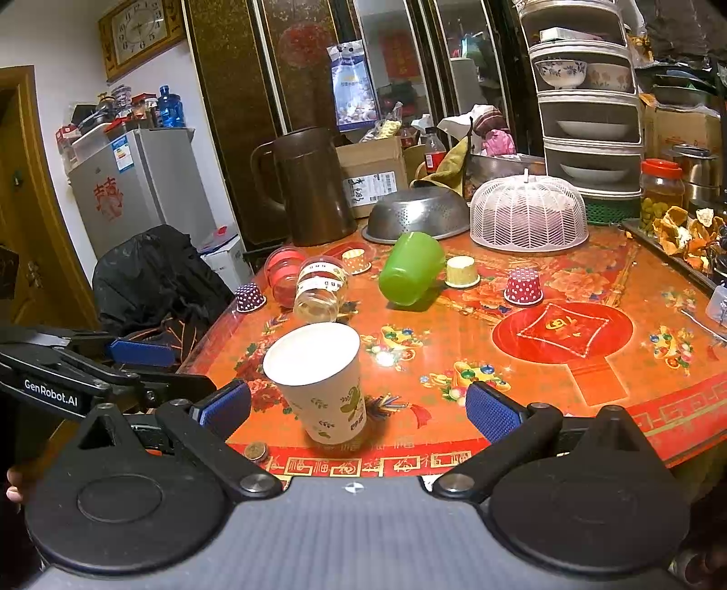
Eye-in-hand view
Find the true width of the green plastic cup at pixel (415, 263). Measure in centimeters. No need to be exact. ~6 centimeters
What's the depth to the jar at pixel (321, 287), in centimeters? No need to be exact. ~39 centimeters
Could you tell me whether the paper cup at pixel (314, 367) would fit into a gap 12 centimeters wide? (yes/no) Yes
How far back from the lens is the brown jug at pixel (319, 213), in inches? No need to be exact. ~28 inches
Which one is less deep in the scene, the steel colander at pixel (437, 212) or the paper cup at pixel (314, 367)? The paper cup
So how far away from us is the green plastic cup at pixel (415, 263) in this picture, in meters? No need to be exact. ~0.40 meters
